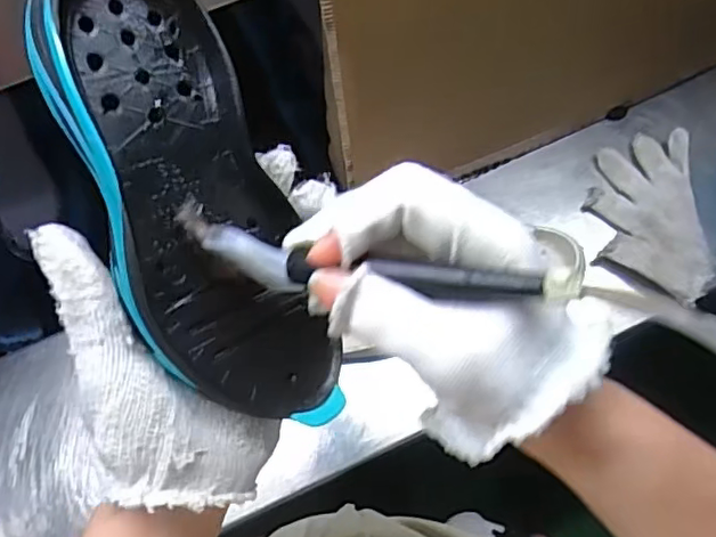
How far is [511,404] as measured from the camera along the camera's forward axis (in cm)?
22.8

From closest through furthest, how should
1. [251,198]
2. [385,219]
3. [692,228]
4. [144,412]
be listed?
[385,219] → [144,412] → [251,198] → [692,228]

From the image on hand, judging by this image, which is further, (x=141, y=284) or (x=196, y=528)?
(x=196, y=528)

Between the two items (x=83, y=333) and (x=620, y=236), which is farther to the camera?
(x=620, y=236)

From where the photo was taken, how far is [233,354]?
0.971 feet

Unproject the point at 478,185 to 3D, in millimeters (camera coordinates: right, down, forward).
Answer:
(129, -89, 706)

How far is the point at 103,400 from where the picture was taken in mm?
267

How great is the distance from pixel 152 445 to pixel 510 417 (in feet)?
0.478

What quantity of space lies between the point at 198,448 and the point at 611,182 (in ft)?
1.840

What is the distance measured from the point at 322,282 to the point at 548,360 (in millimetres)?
87

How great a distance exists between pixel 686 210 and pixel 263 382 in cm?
54.5

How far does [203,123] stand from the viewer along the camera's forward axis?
0.285 m

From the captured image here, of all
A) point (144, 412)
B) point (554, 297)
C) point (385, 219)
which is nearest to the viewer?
point (554, 297)

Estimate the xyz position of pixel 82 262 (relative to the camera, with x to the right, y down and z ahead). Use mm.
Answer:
(-110, -2, 261)

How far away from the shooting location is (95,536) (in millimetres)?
287

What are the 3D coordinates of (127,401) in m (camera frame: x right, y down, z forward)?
(-0.094, 0.054, 0.267)

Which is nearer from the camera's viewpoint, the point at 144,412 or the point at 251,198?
the point at 144,412

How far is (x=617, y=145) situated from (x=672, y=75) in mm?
106

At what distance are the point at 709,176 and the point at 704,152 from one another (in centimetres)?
2.7

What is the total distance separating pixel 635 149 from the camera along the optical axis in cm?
70.8

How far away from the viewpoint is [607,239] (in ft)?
2.202

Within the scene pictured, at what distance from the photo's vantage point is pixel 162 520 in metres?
0.283

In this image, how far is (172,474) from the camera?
0.893 feet
